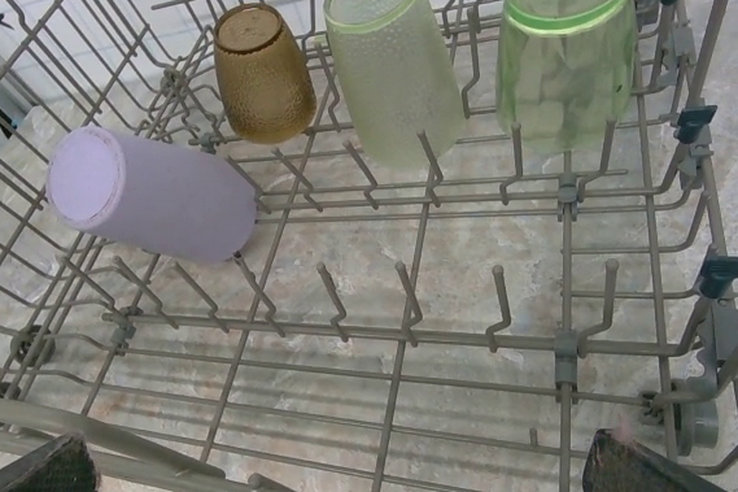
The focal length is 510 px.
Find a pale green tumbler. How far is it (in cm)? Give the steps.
Pixel: (393, 69)
Endpoints: (340, 83), (445, 48)
Apparent span = √((445 − 340)² + (83 − 48)²) = 111 px
True span ≈ 6.7 cm
Distance = focal length × true span ÷ apparent span = 510 × 6.7 ÷ 111 = 30.8 cm
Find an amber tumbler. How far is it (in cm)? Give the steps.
Pixel: (266, 91)
Endpoints: (241, 6), (281, 140)
Apparent span = √((281 − 241)² + (140 − 6)²) = 140 px
True span ≈ 9.7 cm
Distance = focal length × true span ÷ apparent span = 510 × 9.7 ÷ 140 = 35.3 cm
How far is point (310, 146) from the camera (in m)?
0.426
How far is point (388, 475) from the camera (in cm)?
28.1
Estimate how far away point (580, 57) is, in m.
0.271
